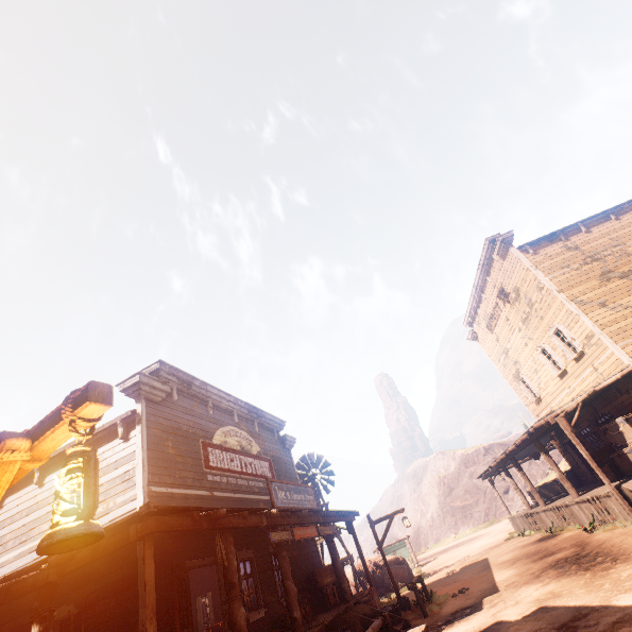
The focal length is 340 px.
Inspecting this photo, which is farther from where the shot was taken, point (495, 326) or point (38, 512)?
point (495, 326)

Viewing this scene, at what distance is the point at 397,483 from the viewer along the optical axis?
7389cm

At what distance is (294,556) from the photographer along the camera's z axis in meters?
13.3

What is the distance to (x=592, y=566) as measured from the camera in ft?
26.5

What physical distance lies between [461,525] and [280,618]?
4796 centimetres

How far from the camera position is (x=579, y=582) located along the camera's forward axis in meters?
7.37

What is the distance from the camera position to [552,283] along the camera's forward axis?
15.6 meters

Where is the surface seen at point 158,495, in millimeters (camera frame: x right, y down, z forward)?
(-4030, 4626, 8834)

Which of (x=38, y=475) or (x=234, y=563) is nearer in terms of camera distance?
(x=234, y=563)

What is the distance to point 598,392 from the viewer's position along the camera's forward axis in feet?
44.7

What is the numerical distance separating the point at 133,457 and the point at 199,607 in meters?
12.0

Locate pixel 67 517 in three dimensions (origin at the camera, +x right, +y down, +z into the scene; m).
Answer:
(-1.15, 0.94, 1.60)

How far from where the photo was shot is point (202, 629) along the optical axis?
15.5 metres

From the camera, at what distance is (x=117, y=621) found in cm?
721

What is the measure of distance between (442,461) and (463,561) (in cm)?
4656

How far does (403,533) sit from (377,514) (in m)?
13.5

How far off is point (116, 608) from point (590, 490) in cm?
1775

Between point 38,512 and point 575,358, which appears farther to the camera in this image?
point 575,358

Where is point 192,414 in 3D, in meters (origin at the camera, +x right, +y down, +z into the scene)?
(-4.24, 3.43, 11.85)

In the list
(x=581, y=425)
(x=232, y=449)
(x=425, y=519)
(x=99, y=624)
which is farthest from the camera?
(x=425, y=519)

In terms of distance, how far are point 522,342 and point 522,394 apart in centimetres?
456

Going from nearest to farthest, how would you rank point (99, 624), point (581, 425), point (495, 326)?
point (99, 624), point (581, 425), point (495, 326)

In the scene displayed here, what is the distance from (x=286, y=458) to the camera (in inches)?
671
